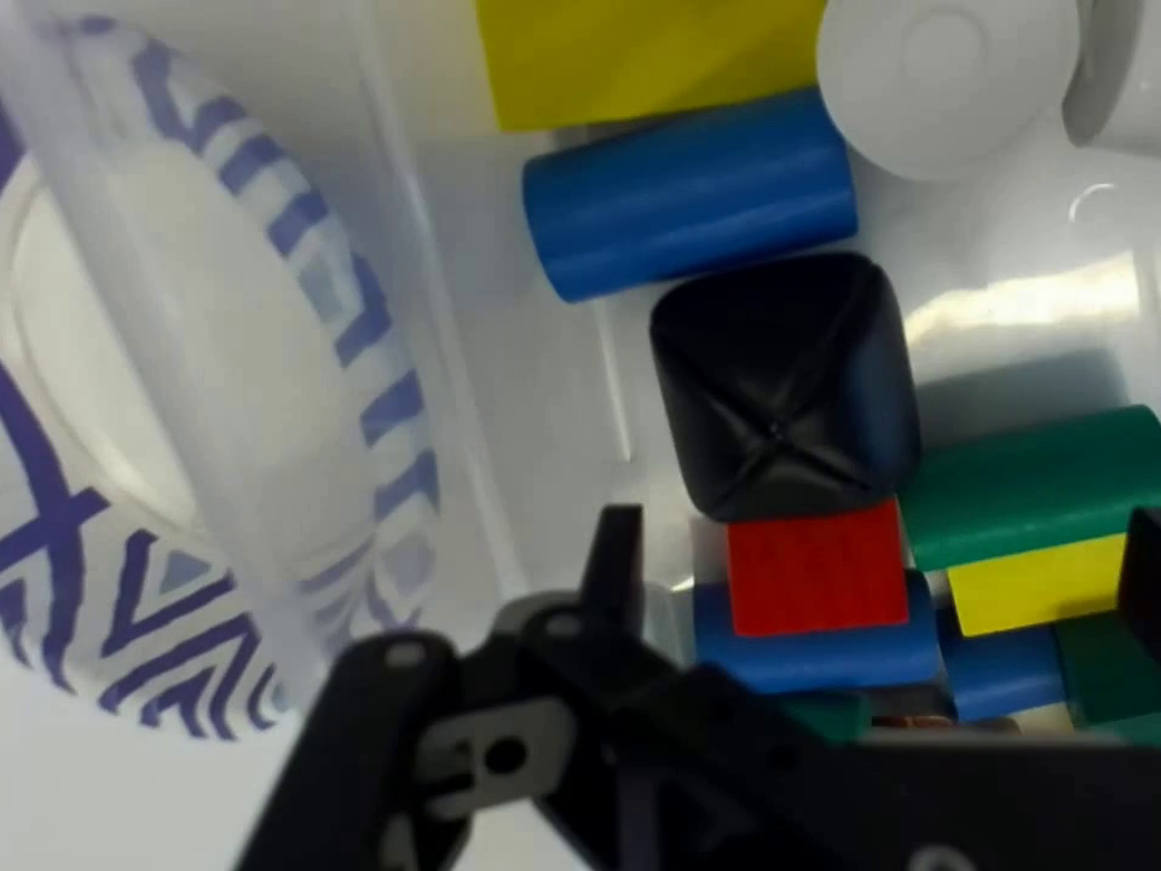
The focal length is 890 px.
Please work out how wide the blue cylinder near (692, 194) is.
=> 1 inch.
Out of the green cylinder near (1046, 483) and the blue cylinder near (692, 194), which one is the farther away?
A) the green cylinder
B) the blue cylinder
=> A
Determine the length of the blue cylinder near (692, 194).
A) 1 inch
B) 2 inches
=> B
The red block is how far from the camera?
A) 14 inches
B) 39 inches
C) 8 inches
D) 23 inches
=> C
